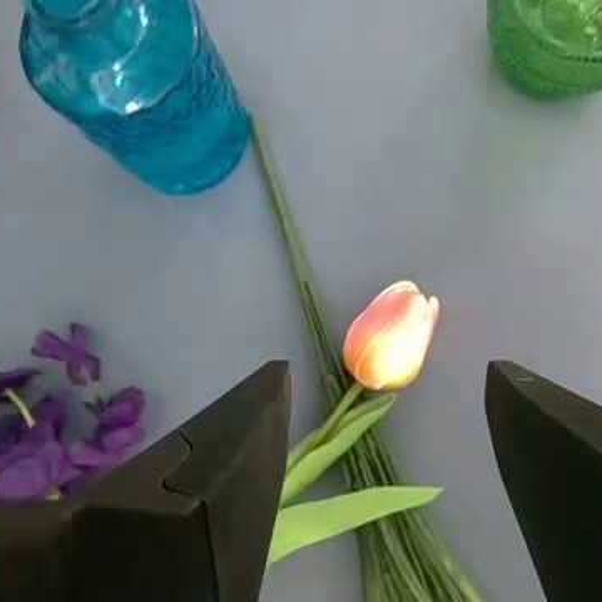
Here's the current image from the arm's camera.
(1) Does nudging the green vase at [574, 44] toward the right edge of the picture mean closing in on the blue vase at [124, 67] sideways?
Solution: No
(2) Ignoring the half of the frame that the green vase at [574, 44] is missing from, which half remains to look at, left or right?
Solution: Right
(3) Turn this picture through a half turn: is the blue vase at [124, 67] then on the right or left of it?
Solution: Right
